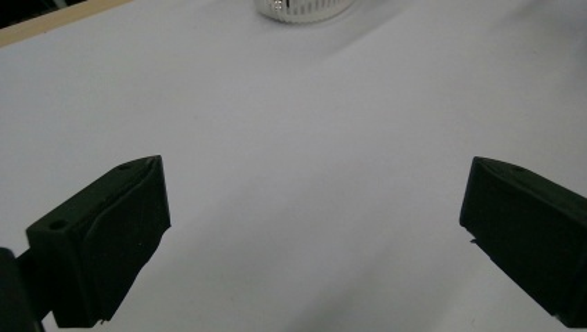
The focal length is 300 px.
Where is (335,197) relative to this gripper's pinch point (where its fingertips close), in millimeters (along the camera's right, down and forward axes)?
(17, 18, 80)

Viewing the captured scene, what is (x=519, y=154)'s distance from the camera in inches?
8.20

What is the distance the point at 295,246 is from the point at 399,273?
58 mm

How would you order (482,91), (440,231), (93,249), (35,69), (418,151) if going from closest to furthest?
(93,249), (440,231), (418,151), (482,91), (35,69)

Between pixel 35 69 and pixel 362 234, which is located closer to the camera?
pixel 362 234

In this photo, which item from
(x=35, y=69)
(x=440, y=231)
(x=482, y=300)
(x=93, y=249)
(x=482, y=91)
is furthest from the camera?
(x=35, y=69)

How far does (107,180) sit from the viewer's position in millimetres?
76

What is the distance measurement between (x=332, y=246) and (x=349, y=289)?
0.081 feet

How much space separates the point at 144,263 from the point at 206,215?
0.353 feet

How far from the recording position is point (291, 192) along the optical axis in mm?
194

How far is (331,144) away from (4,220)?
216 millimetres

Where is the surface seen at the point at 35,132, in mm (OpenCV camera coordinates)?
(-201, -27, 231)

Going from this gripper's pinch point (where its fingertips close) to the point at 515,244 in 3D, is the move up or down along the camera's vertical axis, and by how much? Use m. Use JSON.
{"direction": "down", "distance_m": 0.017}

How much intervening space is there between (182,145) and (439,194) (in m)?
0.180

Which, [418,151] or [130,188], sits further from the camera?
[418,151]

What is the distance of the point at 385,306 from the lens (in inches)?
6.00

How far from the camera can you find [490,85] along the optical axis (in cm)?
25.3

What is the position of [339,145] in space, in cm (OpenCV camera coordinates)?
(3.3, -1.5, 21.7)

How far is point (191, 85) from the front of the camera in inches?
10.30

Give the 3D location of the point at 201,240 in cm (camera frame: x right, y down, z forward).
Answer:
(-5.4, 4.3, 17.6)

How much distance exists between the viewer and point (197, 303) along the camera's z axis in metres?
0.155

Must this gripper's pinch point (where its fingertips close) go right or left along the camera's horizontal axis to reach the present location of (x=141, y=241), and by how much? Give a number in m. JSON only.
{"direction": "left", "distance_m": 0.049}

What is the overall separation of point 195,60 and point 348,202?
0.660 ft

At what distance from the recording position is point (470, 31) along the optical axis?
304mm

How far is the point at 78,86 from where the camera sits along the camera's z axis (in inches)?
10.41

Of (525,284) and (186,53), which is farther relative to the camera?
(186,53)

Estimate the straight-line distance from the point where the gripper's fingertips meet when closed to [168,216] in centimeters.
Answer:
5.4
